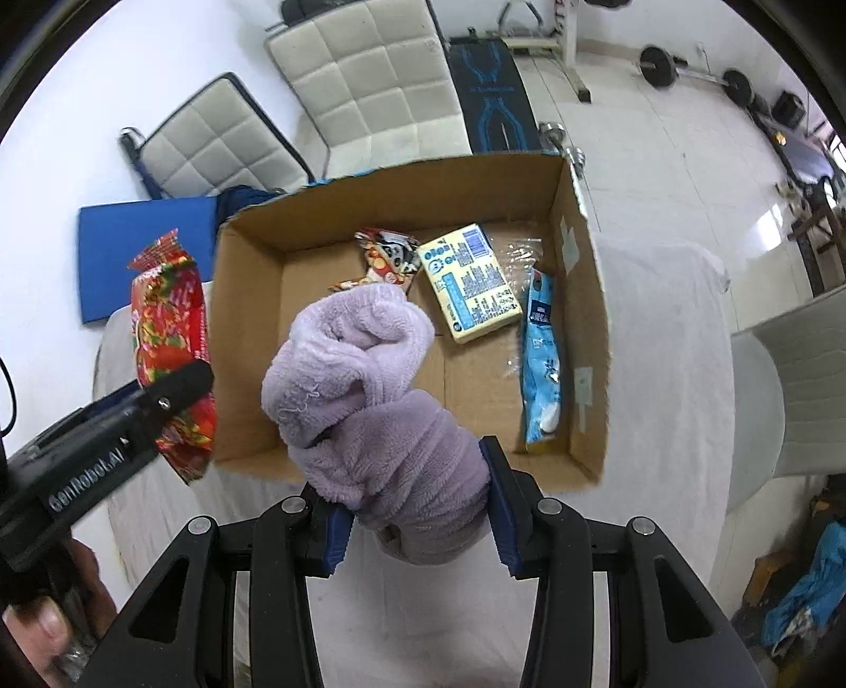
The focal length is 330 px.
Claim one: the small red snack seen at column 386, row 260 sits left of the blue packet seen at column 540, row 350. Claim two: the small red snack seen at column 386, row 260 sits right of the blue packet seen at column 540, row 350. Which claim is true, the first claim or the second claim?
The first claim.
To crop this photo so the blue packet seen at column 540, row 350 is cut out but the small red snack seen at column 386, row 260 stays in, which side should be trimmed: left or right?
Right.
